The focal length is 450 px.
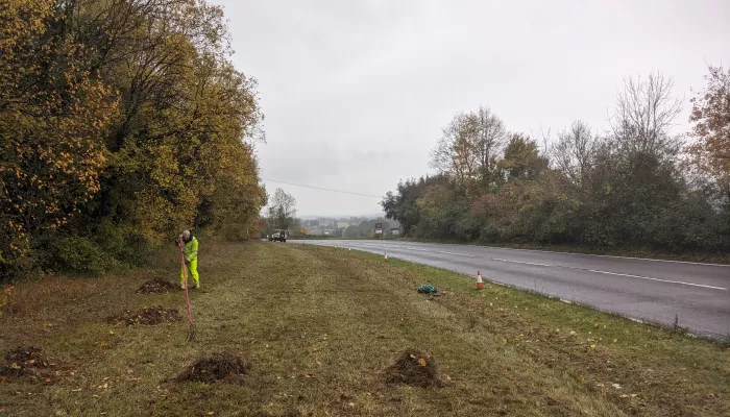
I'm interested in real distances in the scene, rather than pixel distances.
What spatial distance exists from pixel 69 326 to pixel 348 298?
5.93 m

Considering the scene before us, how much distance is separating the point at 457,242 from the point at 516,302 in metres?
30.8

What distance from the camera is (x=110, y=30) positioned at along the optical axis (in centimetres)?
1444

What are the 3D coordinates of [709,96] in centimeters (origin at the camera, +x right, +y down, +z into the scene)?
(1621, -527, 2097)

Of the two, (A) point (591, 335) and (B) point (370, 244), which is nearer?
(A) point (591, 335)

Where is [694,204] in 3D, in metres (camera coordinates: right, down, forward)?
(14.94, -0.17, 20.25)

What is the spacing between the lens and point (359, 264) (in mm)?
20516

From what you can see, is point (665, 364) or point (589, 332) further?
point (589, 332)

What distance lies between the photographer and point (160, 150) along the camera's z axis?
14758mm

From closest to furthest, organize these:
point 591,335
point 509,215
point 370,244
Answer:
point 591,335 < point 509,215 < point 370,244

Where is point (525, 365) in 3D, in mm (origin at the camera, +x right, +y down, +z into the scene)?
(2204, 2161, 6141)

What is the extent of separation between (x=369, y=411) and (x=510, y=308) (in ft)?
21.4

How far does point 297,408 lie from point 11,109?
717 centimetres

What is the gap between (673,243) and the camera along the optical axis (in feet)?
65.7

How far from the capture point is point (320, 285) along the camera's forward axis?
13.7 meters

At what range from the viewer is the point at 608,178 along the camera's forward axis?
24.9 m

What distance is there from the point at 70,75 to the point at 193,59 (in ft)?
27.9

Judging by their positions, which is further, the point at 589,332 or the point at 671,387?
the point at 589,332

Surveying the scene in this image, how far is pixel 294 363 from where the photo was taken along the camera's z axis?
6.23 m

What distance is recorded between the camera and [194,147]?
15.8 metres

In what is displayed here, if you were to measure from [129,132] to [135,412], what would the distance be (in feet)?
44.9

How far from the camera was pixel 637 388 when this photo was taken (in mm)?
5332

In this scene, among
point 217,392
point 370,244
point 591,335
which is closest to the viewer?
point 217,392
